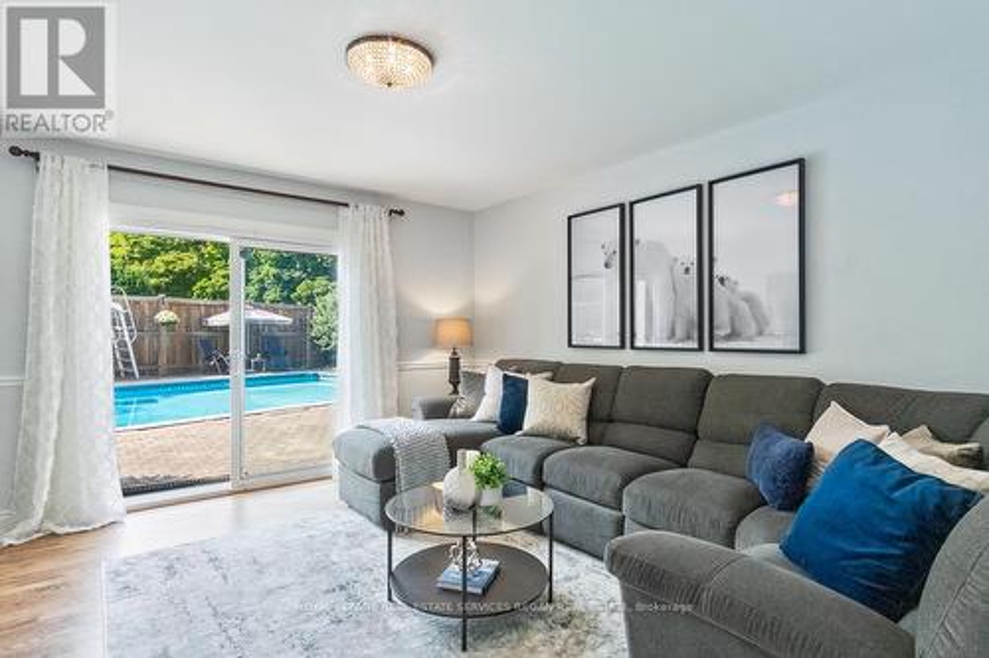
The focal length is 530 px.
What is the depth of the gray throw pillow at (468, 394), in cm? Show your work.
Edges: (477, 370), (460, 418)
Physical span ≈ 41.2 cm
Span in pixels = √((477 - 460)² + (418 - 370)²) = 51 px
Distance = focal length · physical span / span in pixels = 530 · 41.2 / 51 = 428.2 cm
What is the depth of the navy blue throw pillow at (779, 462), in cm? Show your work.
Edges: (776, 427), (777, 509)
Physical span ≈ 33.9 cm
Span in pixels = √((777 - 776)² + (509 - 427)²) = 82 px
Distance = focal length · physical span / span in pixels = 530 · 33.9 / 82 = 219.1 cm
